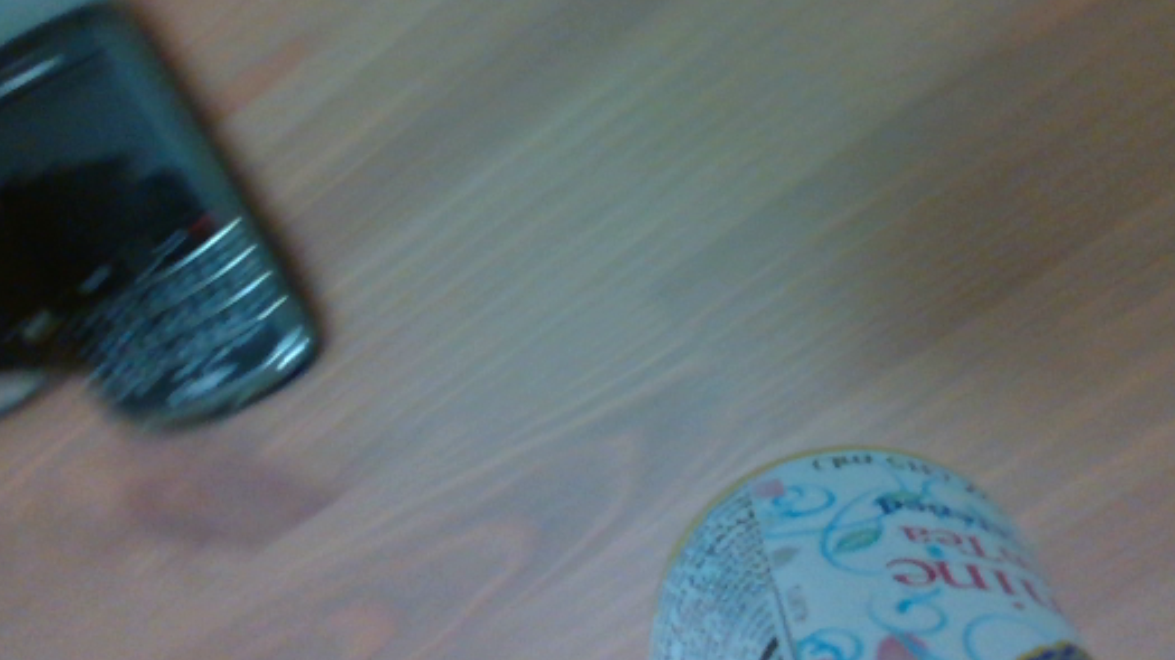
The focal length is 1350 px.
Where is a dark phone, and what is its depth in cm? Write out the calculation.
Location: (189, 318)
Edge pixels: (19, 38), (231, 410)
Size in the image = √((231 - 19)² + (410 - 38)²) = 428 px
Real size ≈ 11.8 cm
Distance = focal length · real size / size in the image = 1350 · 11.8 / 428 = 37.2 cm
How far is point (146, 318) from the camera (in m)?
0.368
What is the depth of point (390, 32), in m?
0.349
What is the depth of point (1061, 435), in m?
0.308
